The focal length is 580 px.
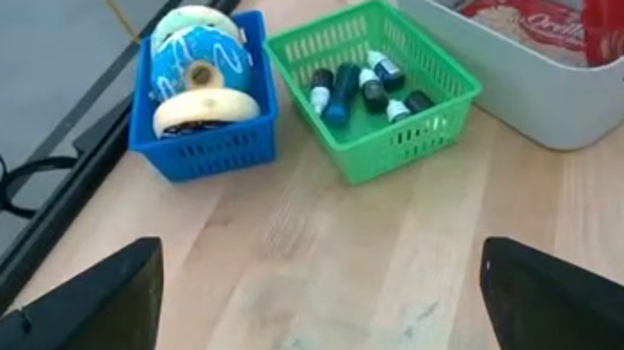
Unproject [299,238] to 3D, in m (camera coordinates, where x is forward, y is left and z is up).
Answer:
(0.410, 0.010, -0.045)

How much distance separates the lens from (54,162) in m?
1.440

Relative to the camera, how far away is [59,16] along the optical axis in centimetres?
245.7

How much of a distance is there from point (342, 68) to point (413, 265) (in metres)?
0.194

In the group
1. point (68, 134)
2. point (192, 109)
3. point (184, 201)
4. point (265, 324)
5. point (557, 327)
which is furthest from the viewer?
point (68, 134)

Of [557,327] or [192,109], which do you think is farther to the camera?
[192,109]

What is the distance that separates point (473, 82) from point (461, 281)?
0.135 meters

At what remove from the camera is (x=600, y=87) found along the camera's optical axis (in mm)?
374

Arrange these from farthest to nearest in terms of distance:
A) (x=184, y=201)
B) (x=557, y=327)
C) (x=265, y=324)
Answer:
(x=184, y=201), (x=265, y=324), (x=557, y=327)

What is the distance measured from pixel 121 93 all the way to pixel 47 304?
6.664 feet

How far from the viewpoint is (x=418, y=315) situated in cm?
35.8

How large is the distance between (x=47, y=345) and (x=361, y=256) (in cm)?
33.5

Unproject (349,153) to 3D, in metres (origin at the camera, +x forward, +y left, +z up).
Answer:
(0.390, -0.024, 0.015)

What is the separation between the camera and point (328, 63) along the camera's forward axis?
0.508 m

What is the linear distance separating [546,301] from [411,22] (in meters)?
0.407

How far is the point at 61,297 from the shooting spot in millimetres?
77

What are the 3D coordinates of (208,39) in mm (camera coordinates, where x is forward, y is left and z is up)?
(461, 85, 110)

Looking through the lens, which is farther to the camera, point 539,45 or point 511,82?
point 539,45

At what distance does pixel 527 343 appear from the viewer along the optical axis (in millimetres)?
94

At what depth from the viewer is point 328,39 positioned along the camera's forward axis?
500 mm

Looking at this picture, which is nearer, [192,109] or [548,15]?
[192,109]

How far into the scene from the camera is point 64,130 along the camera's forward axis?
1.888 metres

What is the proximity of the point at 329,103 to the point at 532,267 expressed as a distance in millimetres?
386
